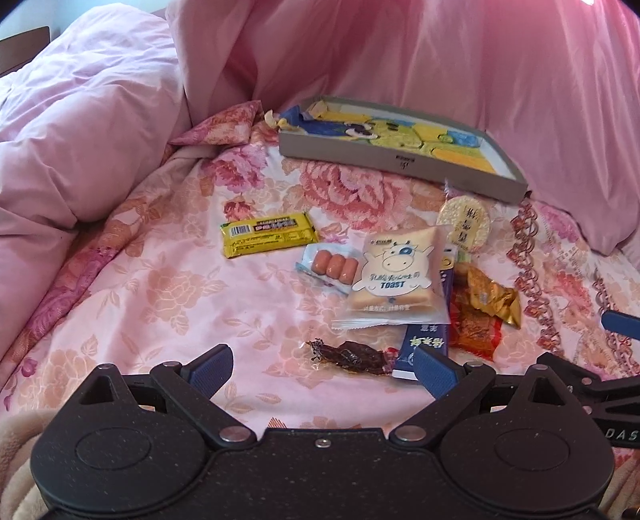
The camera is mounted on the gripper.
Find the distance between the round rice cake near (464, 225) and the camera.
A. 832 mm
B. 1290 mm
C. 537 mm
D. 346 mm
D.

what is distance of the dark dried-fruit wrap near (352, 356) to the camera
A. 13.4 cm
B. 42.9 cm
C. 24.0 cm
C.

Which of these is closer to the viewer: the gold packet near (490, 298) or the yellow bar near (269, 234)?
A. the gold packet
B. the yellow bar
A.

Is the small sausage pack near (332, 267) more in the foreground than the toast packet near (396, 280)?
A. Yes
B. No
B.

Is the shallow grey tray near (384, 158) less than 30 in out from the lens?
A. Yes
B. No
A.

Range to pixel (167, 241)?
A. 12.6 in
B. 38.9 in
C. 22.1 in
A.

